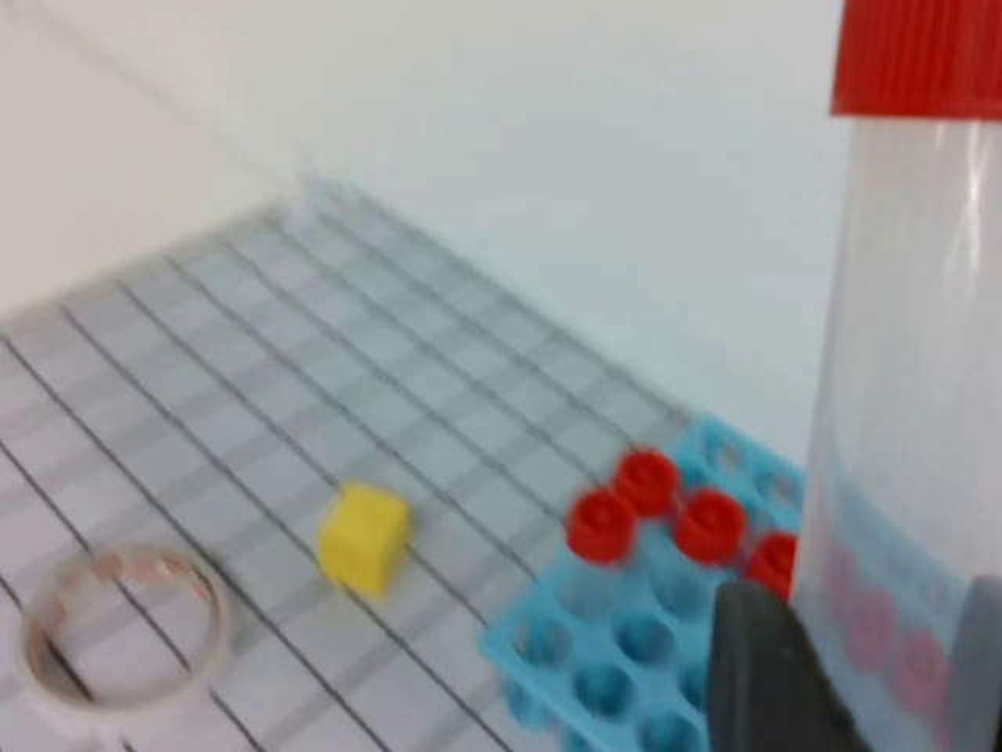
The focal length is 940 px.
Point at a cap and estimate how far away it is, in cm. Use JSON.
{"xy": [645, 481], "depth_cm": 43.4}
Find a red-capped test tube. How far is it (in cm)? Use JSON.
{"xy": [600, 520], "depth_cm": 40.7}
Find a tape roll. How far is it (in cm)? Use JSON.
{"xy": [82, 578], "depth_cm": 45.7}
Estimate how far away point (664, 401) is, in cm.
63.0
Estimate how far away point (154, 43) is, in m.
0.861
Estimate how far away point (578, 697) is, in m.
0.404
